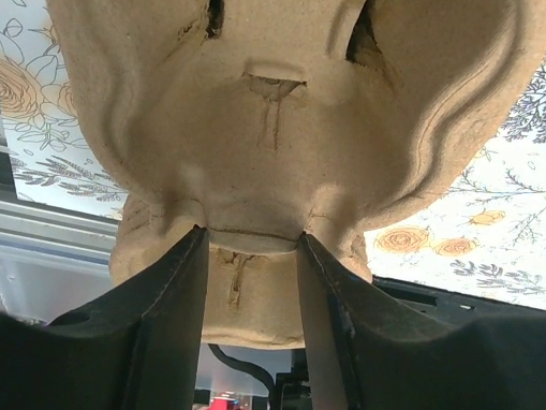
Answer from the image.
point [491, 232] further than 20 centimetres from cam yep
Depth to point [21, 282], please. 0.380 metres
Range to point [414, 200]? 0.126 metres
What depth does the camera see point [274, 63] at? 0.137 metres
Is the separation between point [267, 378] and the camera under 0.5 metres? yep
